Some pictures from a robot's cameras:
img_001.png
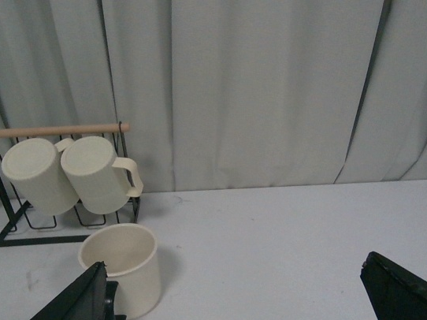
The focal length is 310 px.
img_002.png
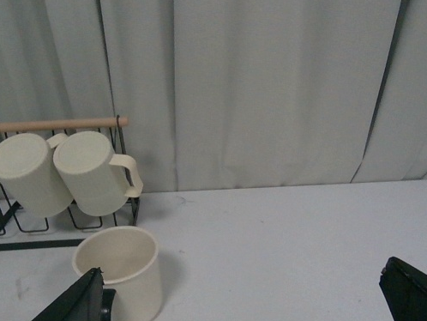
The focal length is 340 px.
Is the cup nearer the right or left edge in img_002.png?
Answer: left
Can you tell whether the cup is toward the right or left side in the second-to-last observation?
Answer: left
